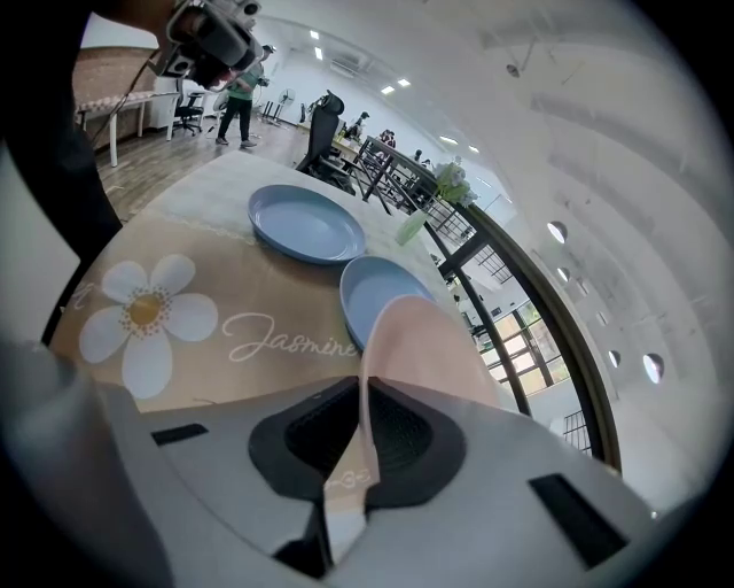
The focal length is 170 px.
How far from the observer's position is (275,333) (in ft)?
0.630

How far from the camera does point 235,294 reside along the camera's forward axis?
0.618 ft

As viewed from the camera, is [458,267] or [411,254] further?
[458,267]

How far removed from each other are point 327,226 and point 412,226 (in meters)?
0.271

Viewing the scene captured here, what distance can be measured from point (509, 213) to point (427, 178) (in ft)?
17.012

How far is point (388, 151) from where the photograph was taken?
1.472 metres

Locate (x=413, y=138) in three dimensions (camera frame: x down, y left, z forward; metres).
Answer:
(-4.158, -1.294, 3.690)

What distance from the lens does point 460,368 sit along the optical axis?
0.186m

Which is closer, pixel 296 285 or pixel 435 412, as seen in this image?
pixel 435 412

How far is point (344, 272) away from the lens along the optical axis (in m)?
0.273

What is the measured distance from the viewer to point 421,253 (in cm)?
62.8

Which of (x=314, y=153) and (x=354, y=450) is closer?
(x=354, y=450)

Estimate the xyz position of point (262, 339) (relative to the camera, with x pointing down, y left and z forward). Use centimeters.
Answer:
(5.5, 11.9, 17.8)

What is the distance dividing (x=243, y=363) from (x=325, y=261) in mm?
184

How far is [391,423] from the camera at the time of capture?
0.078 metres

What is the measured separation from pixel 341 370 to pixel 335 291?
0.129m

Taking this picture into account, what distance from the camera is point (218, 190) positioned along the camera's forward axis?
0.265 meters

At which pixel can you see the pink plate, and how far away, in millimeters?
[420, 346], 183 millimeters
